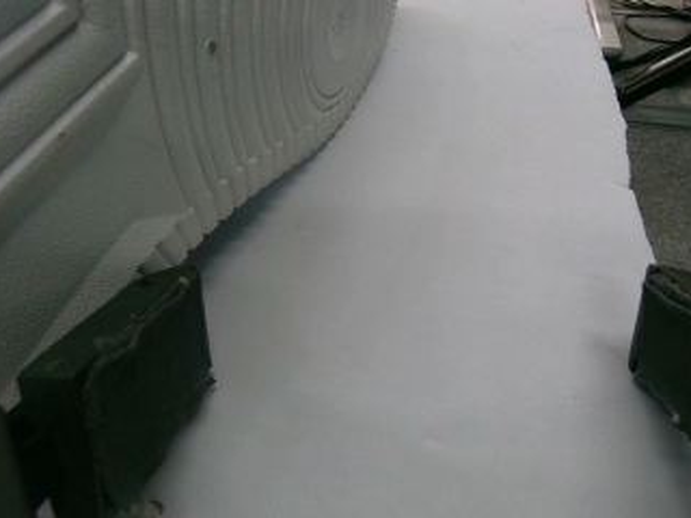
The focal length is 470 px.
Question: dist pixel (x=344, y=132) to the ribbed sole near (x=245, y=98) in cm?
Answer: 5.4 cm.

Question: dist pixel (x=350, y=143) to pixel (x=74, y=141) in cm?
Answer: 8.9 cm.

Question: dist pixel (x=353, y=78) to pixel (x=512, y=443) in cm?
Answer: 11.1 cm.

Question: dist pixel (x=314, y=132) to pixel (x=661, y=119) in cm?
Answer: 130.2 cm.

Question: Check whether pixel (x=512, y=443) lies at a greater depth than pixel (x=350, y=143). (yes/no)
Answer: No.

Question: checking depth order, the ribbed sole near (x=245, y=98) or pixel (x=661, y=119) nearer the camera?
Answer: The ribbed sole near (x=245, y=98).

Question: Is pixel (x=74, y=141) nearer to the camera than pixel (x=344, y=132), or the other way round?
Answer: Pixel (x=74, y=141).

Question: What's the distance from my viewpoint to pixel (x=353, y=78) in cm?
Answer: 14.4 cm.

